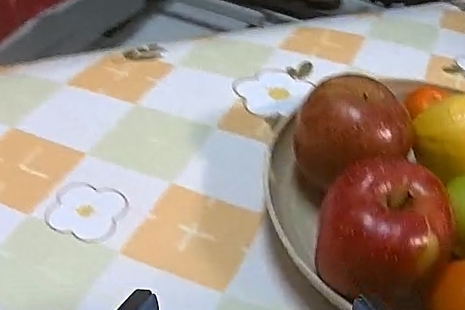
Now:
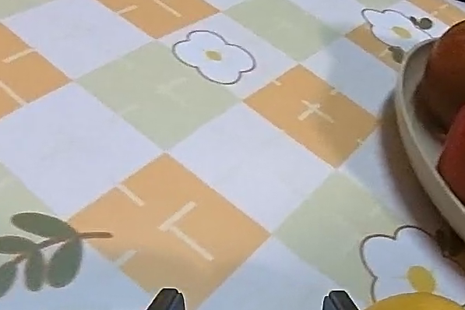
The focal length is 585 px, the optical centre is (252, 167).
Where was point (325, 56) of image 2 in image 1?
[199, 161]
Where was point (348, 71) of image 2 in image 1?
[224, 169]
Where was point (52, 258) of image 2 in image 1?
out of view
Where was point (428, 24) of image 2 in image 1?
[308, 69]
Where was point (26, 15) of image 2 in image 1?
out of view
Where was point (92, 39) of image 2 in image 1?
out of view
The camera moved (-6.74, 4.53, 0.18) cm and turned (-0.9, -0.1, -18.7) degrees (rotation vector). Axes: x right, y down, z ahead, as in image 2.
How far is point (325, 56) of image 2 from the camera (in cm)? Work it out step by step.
Same point in image 1: (199, 161)
Lens distortion: small
Corrected for the turn = (199, 161) rotated by (0.9, 0.1, 18.7) degrees = (206, 135)
Shift in x = 206 − 325 = -119 px
Pixels from centre = 206 − 252 = -46 px
Depth = (focal length × move right − pixels from centre × move ahead) / shift = (585 × (-6.74) − (-46) × 0.18) / (-119) = (-3942.9 − (-8.28)) / (-119) = -3934.62 / (-119) = 33.1 cm
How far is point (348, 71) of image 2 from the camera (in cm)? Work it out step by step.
Same point in image 1: (224, 169)
Lens distortion: small
Corrected for the turn = (224, 169) rotated by (0.9, 0.1, 18.7) degrees = (227, 151)
Shift in x = 227 − 348 = -121 px
Pixels from centre = 227 − 252 = -25 px
Depth = (focal length × move right − pixels from centre × move ahead) / shift = (585 × (-6.74) − (-25) × 0.18) / (-121) = (-3942.9 − (-4.5)) / (-121) = -3938.4 / (-121) = 32.5 cm
